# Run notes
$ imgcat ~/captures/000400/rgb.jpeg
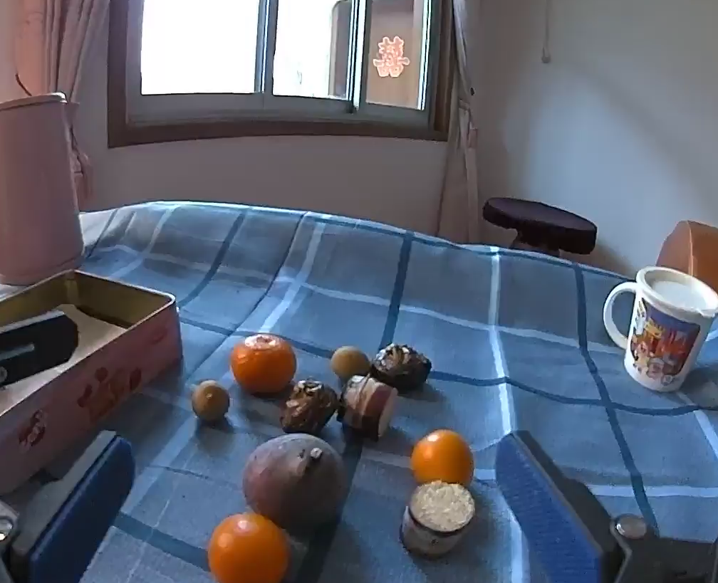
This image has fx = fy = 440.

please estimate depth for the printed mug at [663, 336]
approximately 32.8 centimeters
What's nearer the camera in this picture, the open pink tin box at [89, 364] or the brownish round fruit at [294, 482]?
the brownish round fruit
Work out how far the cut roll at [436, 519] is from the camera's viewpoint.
approximately 18.4 centimeters
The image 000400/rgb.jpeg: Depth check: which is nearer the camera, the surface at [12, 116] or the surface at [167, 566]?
the surface at [167, 566]
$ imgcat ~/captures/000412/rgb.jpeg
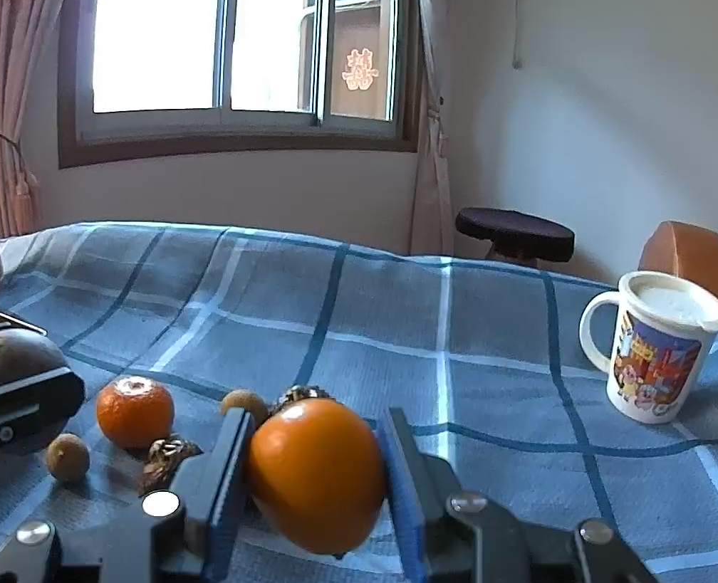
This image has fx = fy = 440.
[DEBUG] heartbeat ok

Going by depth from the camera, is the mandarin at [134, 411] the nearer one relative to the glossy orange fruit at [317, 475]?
no
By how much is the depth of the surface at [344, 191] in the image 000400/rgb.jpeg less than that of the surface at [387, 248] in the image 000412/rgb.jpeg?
50.5 centimeters
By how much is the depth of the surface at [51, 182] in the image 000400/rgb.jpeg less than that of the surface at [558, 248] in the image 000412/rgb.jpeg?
148.2 centimeters
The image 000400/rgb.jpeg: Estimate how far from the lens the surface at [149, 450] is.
approximately 23.0 centimeters
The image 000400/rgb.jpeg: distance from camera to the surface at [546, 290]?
approximately 45.2 centimeters
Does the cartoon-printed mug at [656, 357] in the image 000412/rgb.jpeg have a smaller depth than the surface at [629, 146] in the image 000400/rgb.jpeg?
yes
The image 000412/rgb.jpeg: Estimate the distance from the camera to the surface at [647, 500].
approximately 20.5 centimeters
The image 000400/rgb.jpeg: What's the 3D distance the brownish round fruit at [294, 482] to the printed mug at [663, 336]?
approximately 34.7 centimeters
